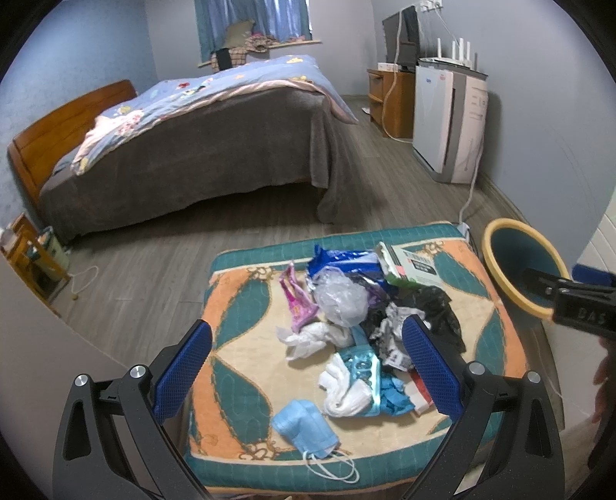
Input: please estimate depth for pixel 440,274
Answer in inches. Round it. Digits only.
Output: 15
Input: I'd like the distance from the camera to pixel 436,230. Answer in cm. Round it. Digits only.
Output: 44
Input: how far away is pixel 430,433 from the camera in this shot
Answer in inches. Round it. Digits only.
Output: 8
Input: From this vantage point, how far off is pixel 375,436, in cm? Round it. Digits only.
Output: 22
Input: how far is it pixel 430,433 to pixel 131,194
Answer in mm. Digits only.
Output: 1256
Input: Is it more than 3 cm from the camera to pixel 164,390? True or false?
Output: true
